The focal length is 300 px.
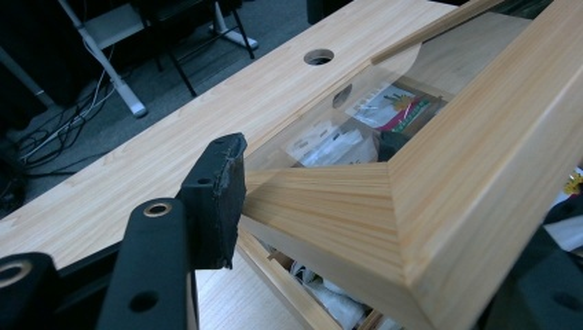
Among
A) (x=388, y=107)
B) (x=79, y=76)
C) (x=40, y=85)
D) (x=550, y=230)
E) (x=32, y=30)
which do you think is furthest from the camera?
(x=79, y=76)

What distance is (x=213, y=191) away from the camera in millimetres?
85

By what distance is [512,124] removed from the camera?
0.222 feet

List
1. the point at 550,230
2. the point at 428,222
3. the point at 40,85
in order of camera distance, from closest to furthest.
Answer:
the point at 428,222
the point at 550,230
the point at 40,85

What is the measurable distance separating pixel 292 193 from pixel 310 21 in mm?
1795

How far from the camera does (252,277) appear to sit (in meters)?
0.27

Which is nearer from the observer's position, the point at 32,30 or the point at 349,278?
the point at 349,278

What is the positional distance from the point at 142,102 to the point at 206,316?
67.30 inches

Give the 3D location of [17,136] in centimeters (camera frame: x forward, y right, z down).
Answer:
(165.9, -153.7, -16.0)

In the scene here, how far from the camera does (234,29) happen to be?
6.670 feet

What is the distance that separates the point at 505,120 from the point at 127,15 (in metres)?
1.94

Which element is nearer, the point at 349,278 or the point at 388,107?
the point at 349,278

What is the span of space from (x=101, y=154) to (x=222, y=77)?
746mm

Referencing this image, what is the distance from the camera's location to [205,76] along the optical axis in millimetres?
1758

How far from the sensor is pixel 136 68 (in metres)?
1.96

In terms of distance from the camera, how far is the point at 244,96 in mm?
450

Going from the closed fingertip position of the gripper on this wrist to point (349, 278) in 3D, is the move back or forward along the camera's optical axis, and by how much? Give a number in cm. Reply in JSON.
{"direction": "back", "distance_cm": 3.6}

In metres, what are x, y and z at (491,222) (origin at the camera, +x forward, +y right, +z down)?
(0.058, 0.039, 0.011)

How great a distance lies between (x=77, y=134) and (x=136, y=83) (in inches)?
18.21

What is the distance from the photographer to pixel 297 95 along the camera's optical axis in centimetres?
43.0

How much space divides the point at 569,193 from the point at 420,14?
430mm

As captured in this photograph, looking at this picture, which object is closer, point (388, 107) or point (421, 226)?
point (421, 226)

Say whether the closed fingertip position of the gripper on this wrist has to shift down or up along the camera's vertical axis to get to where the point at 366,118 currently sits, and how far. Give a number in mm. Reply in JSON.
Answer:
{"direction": "up", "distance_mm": 46}

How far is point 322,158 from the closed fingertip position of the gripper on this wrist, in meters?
0.15

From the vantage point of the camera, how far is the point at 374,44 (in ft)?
1.59

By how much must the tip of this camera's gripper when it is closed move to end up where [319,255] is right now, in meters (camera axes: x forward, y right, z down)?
(-0.029, -0.002, 0.023)

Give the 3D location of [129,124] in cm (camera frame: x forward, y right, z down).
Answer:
(158.1, -86.1, -21.8)
